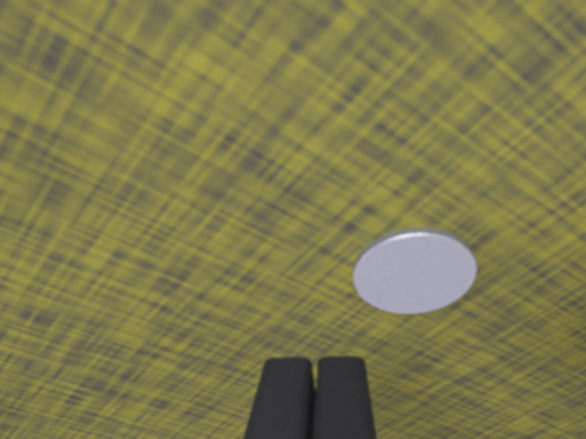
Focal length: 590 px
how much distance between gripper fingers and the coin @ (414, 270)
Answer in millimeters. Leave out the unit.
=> 31
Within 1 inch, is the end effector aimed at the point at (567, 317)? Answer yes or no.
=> no
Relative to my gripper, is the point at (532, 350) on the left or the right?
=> right
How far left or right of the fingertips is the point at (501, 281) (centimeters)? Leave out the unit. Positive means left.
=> -3.8
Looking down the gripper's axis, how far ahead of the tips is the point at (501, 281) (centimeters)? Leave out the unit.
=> 2.7
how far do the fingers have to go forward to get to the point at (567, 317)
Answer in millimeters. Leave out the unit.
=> 29
